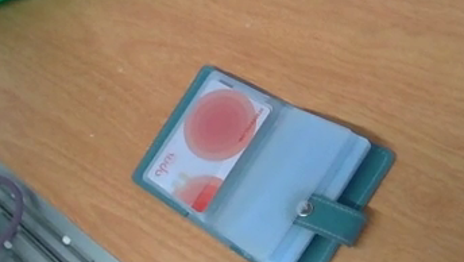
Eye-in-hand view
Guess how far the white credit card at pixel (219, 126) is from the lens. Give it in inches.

14.5 inches.

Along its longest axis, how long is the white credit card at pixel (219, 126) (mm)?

88 millimeters.

